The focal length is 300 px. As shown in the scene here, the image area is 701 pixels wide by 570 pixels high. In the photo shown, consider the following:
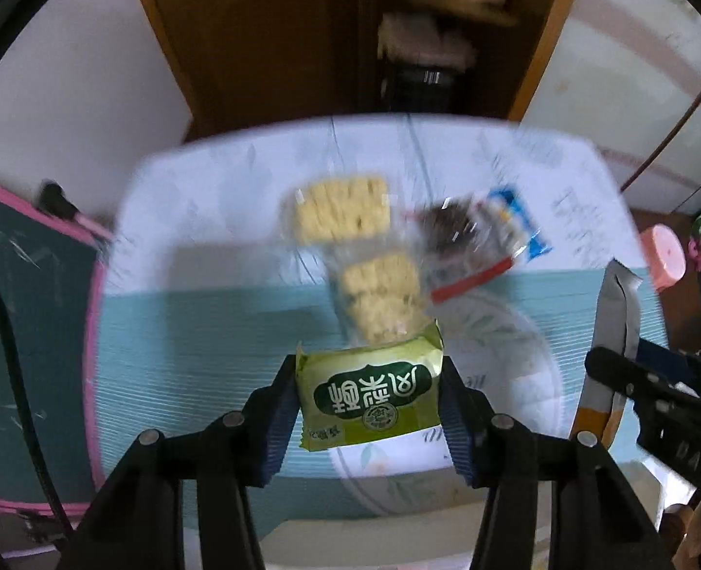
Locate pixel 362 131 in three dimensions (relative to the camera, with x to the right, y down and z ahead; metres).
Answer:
(0.012, -0.172, 0.304)

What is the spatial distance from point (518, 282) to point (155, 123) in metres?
1.36

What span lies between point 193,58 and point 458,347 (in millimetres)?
1478

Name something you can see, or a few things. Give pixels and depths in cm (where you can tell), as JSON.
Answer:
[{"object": "table", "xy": [210, 308], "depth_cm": 24.1}, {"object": "wooden door", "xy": [278, 30]}]

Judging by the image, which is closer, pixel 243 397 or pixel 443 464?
pixel 443 464

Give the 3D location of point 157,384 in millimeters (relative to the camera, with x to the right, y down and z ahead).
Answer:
(-176, 89, 219)

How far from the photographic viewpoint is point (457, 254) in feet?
0.80

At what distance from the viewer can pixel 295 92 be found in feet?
3.89

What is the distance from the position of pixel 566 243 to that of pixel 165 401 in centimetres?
41.4

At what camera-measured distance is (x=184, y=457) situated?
0.206 feet

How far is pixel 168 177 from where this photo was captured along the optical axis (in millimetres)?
300

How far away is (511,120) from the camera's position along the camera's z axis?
653 millimetres

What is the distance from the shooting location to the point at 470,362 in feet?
0.70

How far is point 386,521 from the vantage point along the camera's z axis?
0.566 ft

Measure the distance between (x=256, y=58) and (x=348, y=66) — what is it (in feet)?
1.34

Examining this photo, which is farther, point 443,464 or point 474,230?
point 474,230

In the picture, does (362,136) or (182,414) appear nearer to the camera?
(182,414)

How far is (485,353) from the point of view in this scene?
0.22 m
